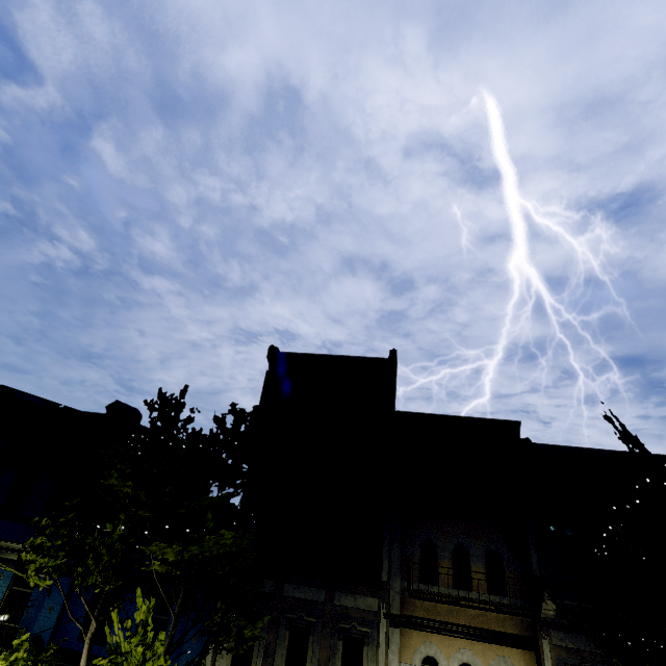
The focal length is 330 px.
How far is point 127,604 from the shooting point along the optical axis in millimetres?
10648

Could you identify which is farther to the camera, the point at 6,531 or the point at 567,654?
the point at 6,531

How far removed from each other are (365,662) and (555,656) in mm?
5133

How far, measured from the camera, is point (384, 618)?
9.66 metres

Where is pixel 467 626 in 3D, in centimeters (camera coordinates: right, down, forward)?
(384, 837, 948)

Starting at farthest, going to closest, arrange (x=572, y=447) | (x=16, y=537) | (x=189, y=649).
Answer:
(x=16, y=537) → (x=572, y=447) → (x=189, y=649)

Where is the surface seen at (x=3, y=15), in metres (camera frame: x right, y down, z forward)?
(-78.32, -75.60, 79.19)

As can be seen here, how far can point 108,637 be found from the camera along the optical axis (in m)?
7.41

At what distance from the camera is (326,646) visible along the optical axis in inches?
378

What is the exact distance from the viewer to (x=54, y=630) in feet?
34.2

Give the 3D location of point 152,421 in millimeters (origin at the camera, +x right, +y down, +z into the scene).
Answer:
(-4846, 2388, 8938)

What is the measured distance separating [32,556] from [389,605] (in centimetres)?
925

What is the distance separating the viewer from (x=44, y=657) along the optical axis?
6117 mm

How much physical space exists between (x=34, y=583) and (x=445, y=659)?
35.5 feet

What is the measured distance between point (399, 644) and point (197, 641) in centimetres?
589

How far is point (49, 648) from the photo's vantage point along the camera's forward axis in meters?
6.22

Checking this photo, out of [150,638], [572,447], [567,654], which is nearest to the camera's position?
[150,638]

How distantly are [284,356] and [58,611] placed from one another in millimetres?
10812

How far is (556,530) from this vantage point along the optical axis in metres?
10.3

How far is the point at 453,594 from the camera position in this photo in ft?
32.6

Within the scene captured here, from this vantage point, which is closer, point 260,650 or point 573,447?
point 260,650

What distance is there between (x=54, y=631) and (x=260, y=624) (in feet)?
24.1
